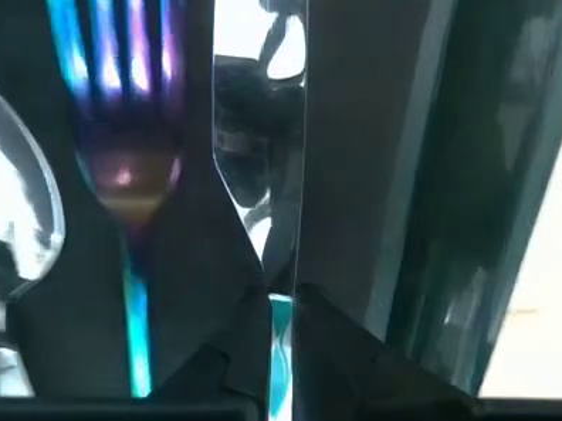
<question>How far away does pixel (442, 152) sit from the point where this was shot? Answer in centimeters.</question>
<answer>approximately 12.1 centimeters</answer>
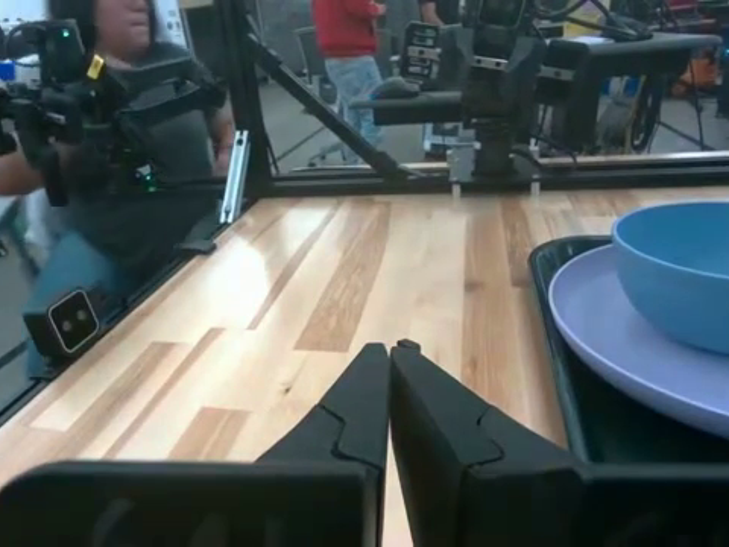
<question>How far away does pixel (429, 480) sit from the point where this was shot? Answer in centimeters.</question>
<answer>approximately 7.3 centimeters</answer>
